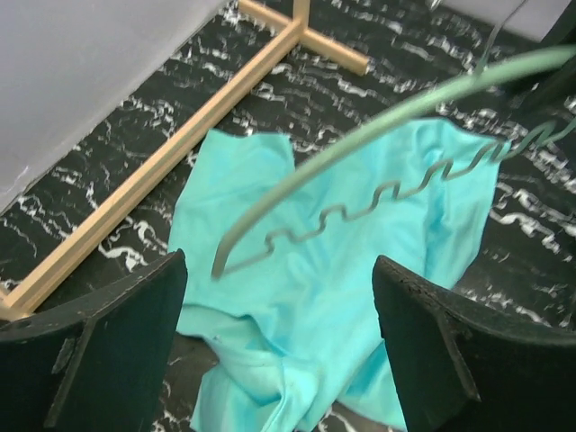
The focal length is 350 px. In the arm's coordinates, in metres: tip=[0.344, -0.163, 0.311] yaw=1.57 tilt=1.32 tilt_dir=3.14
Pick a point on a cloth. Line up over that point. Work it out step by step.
Cloth: at (289, 323)
Spot straight below the gripper: (274, 339)
Offset right in the picture ≈ 0.017 m
Offset up in the picture ≈ 0.017 m
Picture right, in the arm's axes = (cos(yaw), sin(yaw)) = (cos(1.57), sin(1.57)) = (0.001, 1.000)
Picture up, in the arm's axes = (-sin(yaw), cos(yaw)) = (-1.000, 0.001)
Move = offset right * picture right + offset up * picture up = 0.017 * (0.001, 1.000) + 0.017 * (-1.000, 0.001) = (-0.017, 0.017) m
Target = tip + move = (0.344, -0.163) + (-0.017, 0.017) = (0.327, -0.146) m
Length of the move = sqrt((-0.017)^2 + 0.017^2) = 0.024 m
Already lined up (within 0.02 m)? 0.024 >= 0.02, so no
